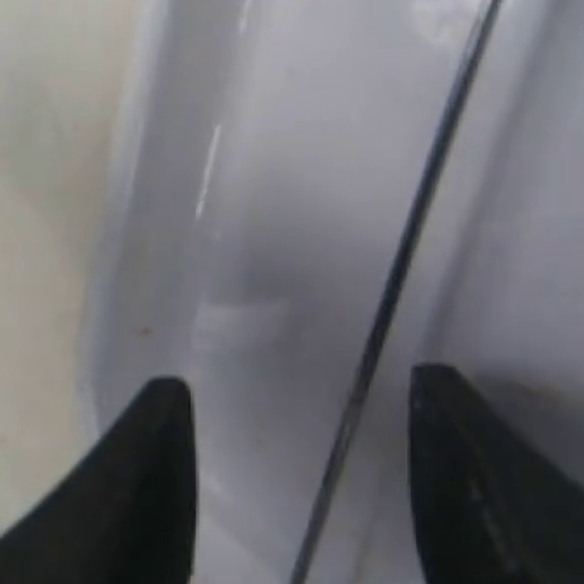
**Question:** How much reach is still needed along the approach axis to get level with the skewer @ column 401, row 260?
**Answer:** 2.0 cm

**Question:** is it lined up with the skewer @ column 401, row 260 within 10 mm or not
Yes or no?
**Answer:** no

